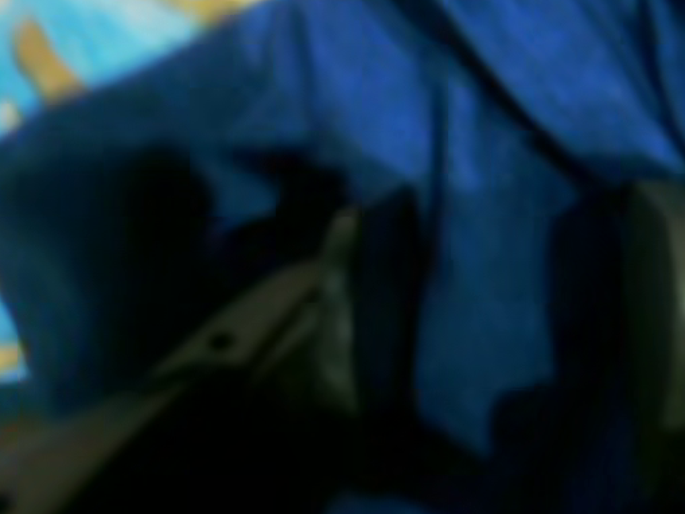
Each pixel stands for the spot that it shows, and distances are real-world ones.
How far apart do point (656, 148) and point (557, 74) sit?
0.02 m

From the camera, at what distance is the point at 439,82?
0.373ft

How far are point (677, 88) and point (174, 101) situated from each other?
3.10 inches

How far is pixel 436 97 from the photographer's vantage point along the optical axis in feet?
0.37

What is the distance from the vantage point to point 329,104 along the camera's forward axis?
0.11m

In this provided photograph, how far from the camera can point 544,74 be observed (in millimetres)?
111

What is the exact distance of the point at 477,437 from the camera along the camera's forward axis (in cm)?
11.8

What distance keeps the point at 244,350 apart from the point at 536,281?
0.161 ft

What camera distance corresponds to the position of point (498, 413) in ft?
0.38

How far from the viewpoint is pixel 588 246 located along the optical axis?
0.12 metres

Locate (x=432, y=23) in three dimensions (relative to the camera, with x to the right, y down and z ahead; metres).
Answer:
(0.014, -0.035, 0.113)

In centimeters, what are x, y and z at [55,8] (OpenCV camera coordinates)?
(-3.9, -3.5, 12.0)

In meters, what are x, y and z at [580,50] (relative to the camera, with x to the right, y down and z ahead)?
(0.037, -0.033, 0.112)

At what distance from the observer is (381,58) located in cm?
11.3

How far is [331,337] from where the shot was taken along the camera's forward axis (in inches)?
3.75

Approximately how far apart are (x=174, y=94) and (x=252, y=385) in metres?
0.05
